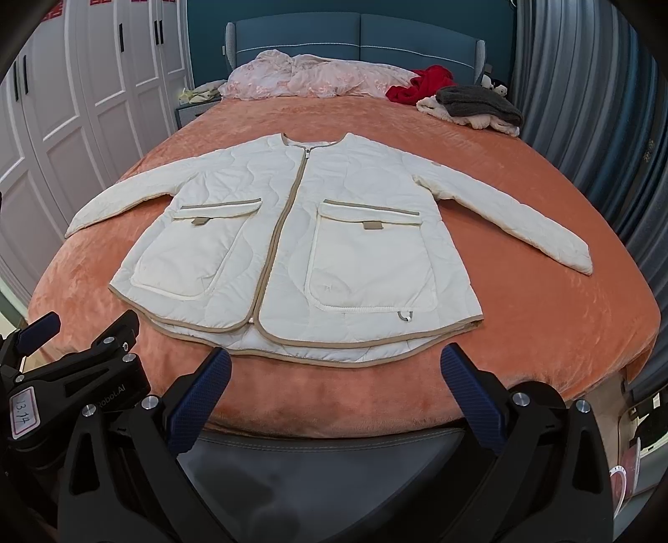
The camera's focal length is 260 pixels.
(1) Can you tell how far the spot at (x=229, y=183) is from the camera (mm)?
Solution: 454
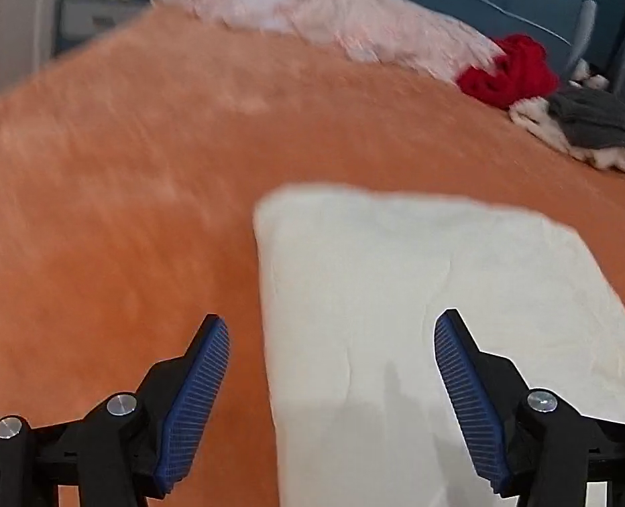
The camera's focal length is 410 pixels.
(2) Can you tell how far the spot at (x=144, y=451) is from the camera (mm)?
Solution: 69
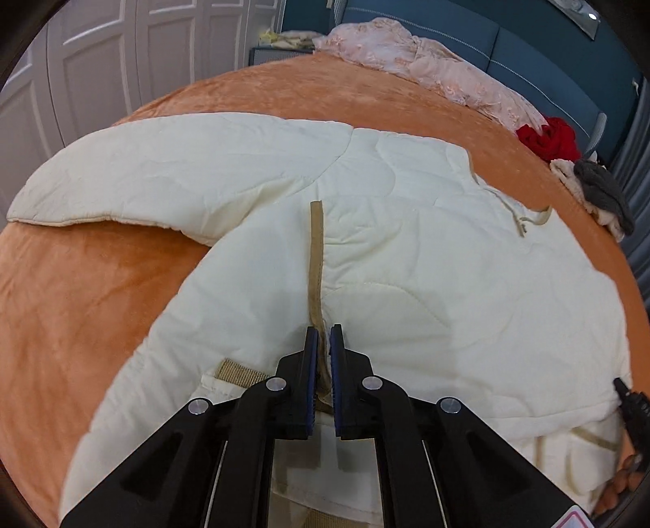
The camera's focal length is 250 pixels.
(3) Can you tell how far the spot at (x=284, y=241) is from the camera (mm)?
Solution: 133
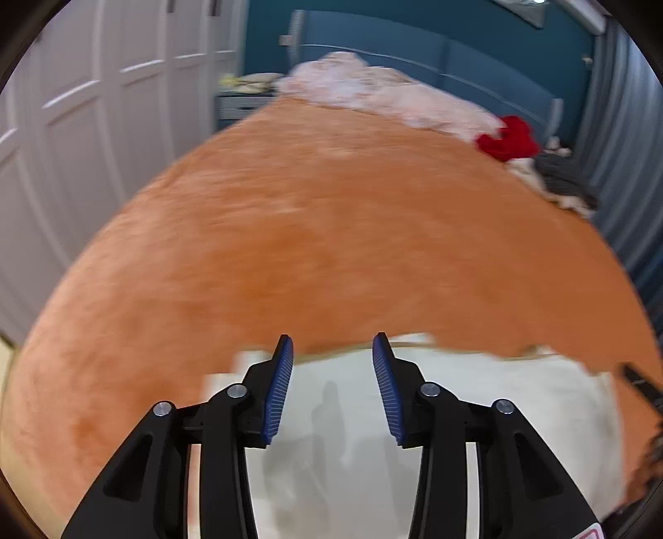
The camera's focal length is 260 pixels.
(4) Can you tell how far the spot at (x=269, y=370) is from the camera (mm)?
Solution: 90
